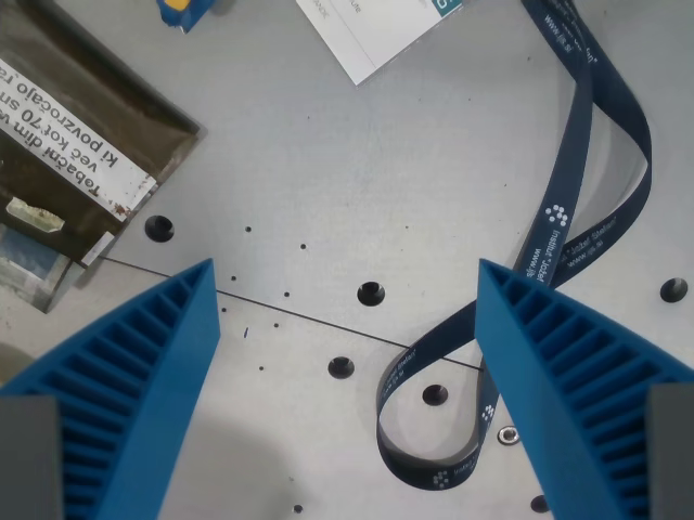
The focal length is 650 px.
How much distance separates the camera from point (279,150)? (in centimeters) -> 39cm.
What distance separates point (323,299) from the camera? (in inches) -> 17in.
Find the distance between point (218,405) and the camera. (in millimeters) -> 464mm.
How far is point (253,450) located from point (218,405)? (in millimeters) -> 46mm.
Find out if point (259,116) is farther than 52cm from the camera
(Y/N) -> N.
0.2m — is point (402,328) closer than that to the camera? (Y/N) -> N.
